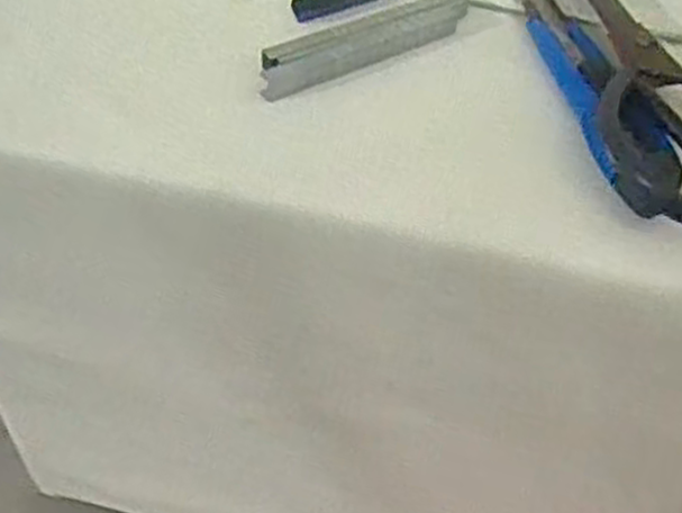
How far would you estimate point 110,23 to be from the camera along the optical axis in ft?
1.473

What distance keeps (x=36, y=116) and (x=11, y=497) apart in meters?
0.367

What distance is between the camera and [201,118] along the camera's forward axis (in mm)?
429

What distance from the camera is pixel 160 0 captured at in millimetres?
464

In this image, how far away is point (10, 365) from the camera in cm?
52.0

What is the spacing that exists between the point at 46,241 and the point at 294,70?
14.8cm

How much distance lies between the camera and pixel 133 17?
1.491 feet

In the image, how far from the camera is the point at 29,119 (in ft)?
1.348

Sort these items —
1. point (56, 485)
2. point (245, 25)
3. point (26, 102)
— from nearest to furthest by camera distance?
1. point (26, 102)
2. point (245, 25)
3. point (56, 485)

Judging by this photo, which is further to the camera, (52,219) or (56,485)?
(56,485)

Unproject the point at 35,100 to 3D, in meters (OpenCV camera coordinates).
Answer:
(-0.141, -0.072, 0.415)

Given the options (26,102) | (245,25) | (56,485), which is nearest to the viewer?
(26,102)

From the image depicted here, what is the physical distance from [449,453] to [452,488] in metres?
0.028

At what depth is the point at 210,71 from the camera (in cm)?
44.2

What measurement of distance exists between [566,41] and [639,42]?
0.036 metres

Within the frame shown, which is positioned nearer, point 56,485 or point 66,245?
point 66,245

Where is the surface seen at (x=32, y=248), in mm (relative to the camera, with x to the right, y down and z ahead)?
(-152, -4, 443)

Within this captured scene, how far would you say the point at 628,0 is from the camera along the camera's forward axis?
0.464m

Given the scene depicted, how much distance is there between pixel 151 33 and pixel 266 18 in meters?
0.059

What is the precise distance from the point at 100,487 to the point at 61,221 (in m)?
0.242

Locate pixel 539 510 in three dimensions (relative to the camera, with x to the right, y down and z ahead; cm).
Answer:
(11.1, 14.2, 49.2)

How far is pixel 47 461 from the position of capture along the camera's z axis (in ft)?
1.940

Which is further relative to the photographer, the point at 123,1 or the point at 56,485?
the point at 56,485
